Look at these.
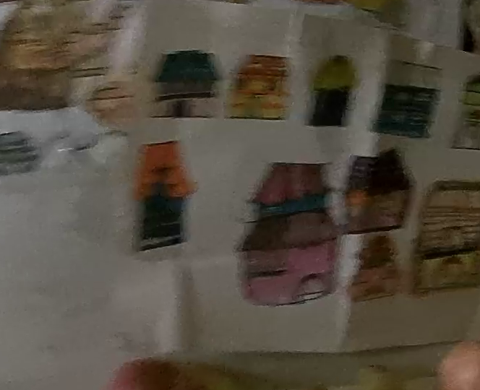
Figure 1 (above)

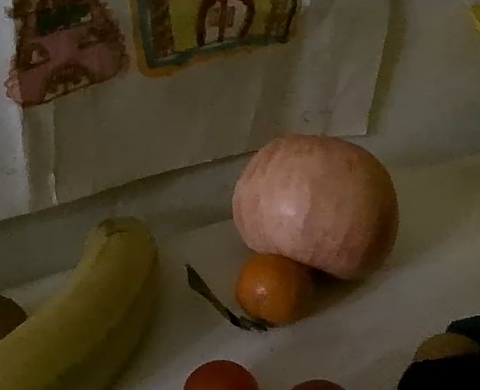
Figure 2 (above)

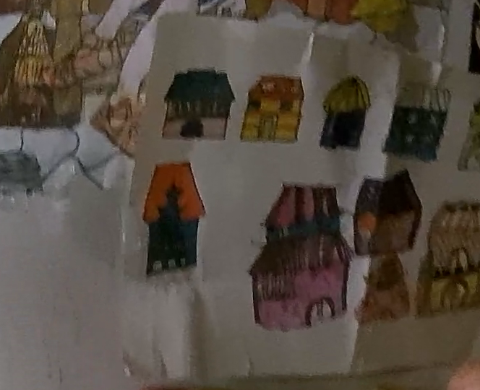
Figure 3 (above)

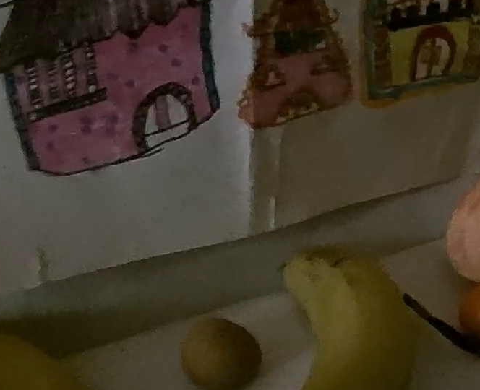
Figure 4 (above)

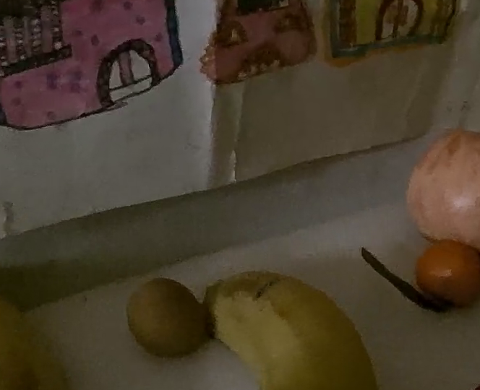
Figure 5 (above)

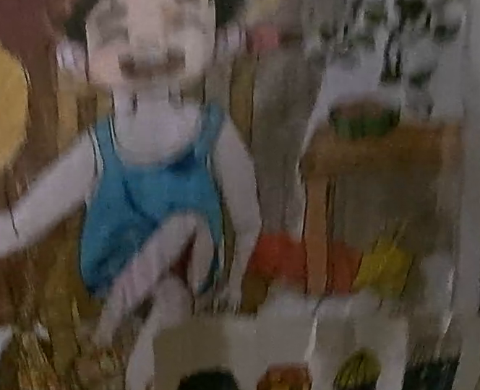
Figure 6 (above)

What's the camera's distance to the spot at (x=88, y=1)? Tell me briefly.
Roughly 32.2cm from the viewpoint.

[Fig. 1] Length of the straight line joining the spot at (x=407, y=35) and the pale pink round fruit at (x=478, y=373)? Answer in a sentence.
It's about 27.2cm.

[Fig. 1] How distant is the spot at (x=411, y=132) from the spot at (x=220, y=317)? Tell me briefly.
About 20.8cm apart.

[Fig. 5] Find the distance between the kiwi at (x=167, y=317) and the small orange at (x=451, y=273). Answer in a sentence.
They're about 11.4cm apart.

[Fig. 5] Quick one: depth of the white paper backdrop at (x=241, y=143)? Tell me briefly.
Depth: 23.0cm.

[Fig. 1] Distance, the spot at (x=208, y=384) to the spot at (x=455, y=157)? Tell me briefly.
~26.9cm

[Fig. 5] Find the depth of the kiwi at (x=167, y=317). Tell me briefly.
19.1cm from the camera.

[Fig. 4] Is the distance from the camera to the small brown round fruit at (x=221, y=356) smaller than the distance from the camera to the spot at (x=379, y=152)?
Yes.

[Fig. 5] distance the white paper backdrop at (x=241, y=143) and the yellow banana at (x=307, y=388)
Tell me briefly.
Around 11.7cm.

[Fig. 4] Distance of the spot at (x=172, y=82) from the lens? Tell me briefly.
Around 19.4cm.

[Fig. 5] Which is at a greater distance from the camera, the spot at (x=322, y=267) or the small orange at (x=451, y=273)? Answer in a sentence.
The spot at (x=322, y=267) is more distant.

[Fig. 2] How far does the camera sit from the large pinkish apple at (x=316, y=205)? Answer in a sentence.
It's about 20.0cm away.

